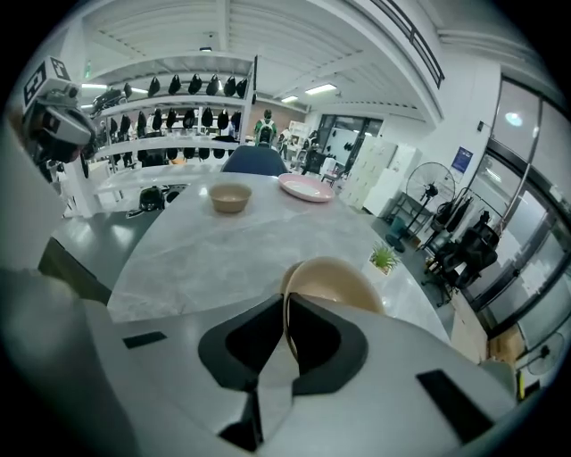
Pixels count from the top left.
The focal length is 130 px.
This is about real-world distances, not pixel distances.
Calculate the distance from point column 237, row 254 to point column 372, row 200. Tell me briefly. 313.7 centimeters or so.
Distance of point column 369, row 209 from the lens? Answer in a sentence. I'd estimate 269.6 centimeters.
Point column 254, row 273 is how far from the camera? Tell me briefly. About 22.3 centimeters from the camera.
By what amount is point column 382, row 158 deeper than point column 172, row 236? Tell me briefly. Looks like 211.1 centimeters.
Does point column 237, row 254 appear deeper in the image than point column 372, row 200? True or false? False.
